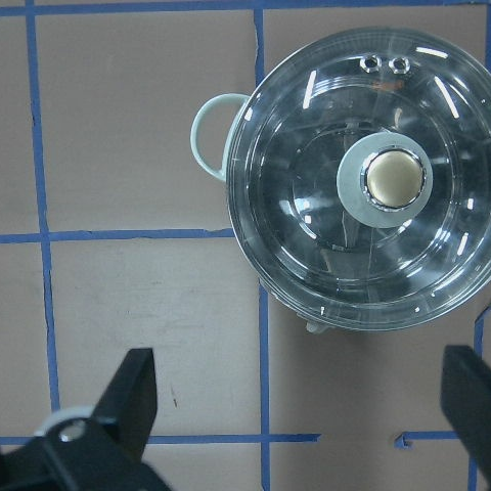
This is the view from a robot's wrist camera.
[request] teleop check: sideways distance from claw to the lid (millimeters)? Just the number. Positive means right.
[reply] 62
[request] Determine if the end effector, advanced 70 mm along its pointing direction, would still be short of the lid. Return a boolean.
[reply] True
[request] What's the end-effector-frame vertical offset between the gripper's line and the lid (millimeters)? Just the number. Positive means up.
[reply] 60
